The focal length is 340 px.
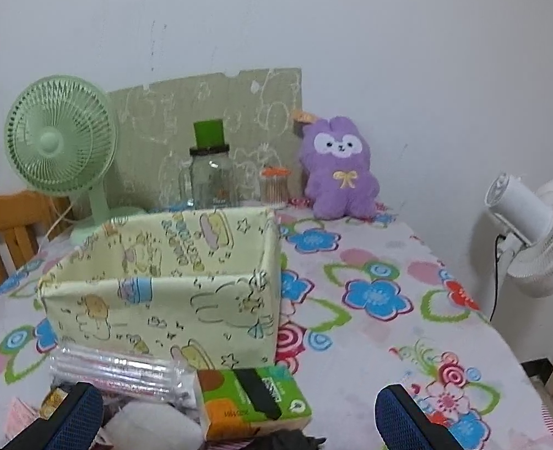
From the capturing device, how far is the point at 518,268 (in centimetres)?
61.0

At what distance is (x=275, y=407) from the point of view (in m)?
0.196

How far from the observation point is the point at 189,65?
63.6 cm

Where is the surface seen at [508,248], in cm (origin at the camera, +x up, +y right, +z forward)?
(-2.4, 51.5, 62.4)

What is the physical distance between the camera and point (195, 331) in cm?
23.8

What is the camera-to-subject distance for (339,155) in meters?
0.604

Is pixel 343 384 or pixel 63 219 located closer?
pixel 343 384

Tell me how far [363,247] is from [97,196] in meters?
0.493

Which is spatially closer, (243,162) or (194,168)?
(194,168)

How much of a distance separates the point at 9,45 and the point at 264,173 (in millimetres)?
719

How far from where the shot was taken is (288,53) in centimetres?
63.9

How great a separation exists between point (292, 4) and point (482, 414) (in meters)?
0.730

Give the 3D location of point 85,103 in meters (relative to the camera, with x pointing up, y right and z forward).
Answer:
(0.205, -0.289, 0.451)

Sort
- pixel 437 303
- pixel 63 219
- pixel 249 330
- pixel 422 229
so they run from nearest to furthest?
pixel 249 330
pixel 437 303
pixel 63 219
pixel 422 229

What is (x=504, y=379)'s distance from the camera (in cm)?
23.2

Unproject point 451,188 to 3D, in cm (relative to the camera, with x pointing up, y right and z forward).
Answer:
(10.5, 42.3, 74.4)

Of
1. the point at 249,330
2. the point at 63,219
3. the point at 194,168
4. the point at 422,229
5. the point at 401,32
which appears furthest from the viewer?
the point at 422,229

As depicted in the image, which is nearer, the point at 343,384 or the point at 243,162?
the point at 343,384

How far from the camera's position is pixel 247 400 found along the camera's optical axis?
0.641 feet

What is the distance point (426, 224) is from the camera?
0.774m

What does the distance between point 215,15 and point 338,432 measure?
723 millimetres

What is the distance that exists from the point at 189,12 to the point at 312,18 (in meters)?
0.246

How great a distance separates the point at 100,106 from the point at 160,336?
1.335 ft
